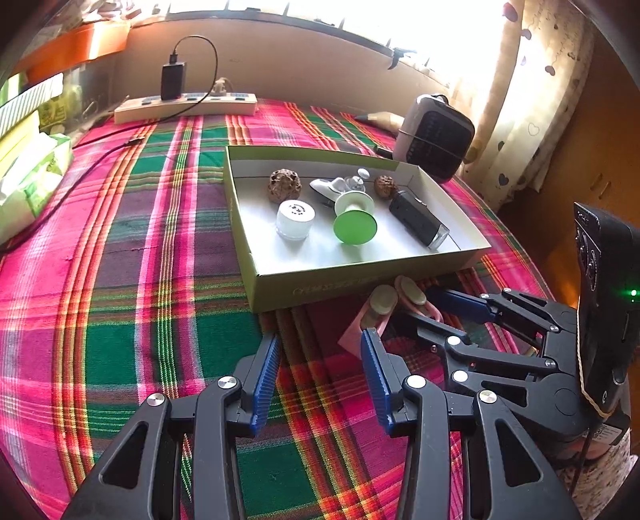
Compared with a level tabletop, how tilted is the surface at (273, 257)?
About 0 degrees.
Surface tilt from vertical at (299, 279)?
About 1 degree.
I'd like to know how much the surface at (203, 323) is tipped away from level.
About 0 degrees.
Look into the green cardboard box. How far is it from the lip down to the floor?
About 4 cm.
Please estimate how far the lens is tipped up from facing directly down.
About 44 degrees.
